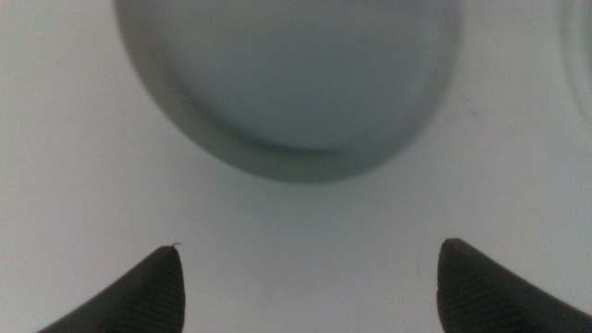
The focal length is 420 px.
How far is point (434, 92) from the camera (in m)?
0.268
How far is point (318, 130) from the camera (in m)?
0.245
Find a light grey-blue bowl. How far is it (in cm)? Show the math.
Pixel: (291, 75)
Edge pixels: (148, 91), (444, 91)
Size in pixels = 444 − 148 = 296 px
Real size ≈ 17.9 cm
Distance = focal length × real size / size in pixels = 420 × 17.9 / 296 = 25.4 cm
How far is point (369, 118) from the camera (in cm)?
25.4
